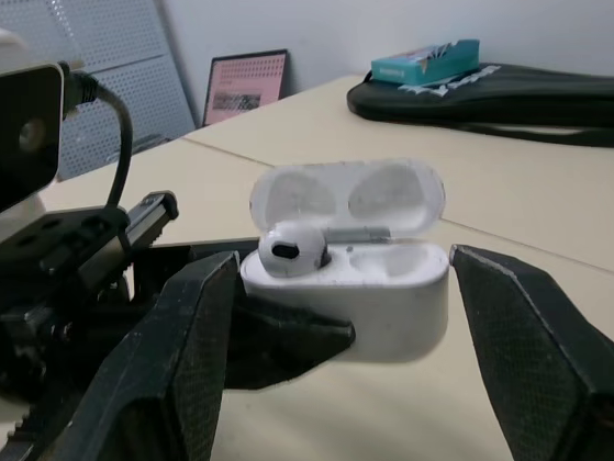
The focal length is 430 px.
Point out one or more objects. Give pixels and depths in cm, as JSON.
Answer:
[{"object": "case", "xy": [386, 296], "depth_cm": 10.2}, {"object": "lid", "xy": [347, 191], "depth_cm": 11.9}, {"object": "socket", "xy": [386, 265], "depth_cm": 10.8}]

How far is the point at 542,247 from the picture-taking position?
1.001 feet

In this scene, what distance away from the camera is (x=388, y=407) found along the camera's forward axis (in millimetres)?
210

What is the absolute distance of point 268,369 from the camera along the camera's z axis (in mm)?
113

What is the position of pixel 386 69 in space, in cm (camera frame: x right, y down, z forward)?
(12.5, -25.4, 66.5)

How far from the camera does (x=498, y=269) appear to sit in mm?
82

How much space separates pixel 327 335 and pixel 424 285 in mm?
26

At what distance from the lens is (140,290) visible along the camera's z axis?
14.9 cm

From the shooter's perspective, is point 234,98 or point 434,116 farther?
point 234,98

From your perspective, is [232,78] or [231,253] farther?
[232,78]

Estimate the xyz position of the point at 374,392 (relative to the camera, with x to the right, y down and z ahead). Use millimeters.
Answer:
(34, 83, 219)

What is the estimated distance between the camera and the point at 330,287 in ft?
0.345

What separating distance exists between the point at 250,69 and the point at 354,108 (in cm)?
44.4

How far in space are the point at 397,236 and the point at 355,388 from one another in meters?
0.132

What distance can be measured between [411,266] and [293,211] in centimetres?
3.7

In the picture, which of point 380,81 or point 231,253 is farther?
point 380,81

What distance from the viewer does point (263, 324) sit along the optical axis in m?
0.107

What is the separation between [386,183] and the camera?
117 millimetres
